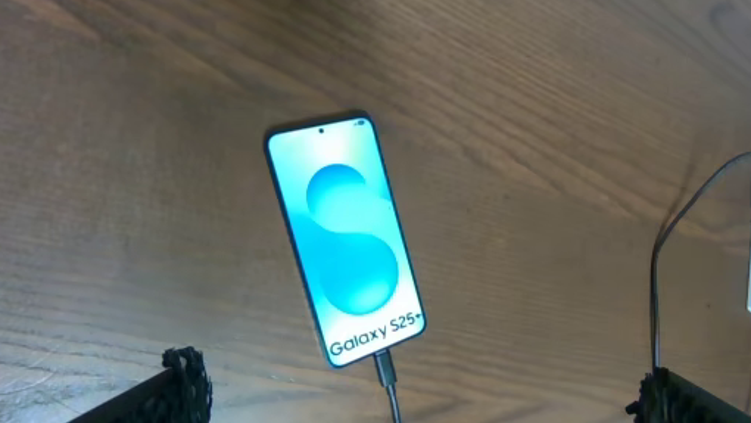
**How wide must the gripper open to fit around the phone @ (x=323, y=149)? Round it.**
7 centimetres

**Longest side of the phone @ (x=323, y=149) — how long? Round it.**
16 centimetres

